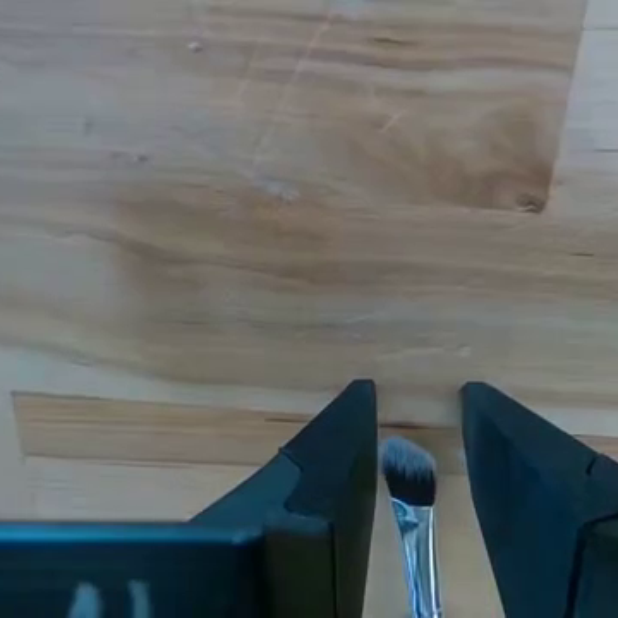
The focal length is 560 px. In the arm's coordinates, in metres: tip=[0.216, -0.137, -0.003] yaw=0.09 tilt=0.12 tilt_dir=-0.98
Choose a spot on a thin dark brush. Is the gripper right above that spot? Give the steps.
Thin dark brush: at (405, 460)
Where the gripper would land: (429, 411)
Gap right in the picture ≈ -0.004 m
Gap up in the picture ≈ -0.011 m
Picture right, in the arm's axes = (cos(yaw), sin(yaw)) = (cos(0.09), sin(0.09)) = (0.996, 0.090)
Picture up, in the arm's axes = (-sin(yaw), cos(yaw)) = (-0.090, 0.996)
Move = gap right × picture right + gap up × picture up = -0.004 × (0.996, 0.090) + (-0.011) × (-0.090, 0.996) = (-0.003, -0.011) m
Goal = tip + move = (0.216, -0.137) + (-0.003, -0.011) = (0.213, -0.148) m
Length of the move = √((-0.003)² + (-0.011)²) = 0.011 m
Lined up (within 0.02 m)? 0.011 < 0.02, so yes
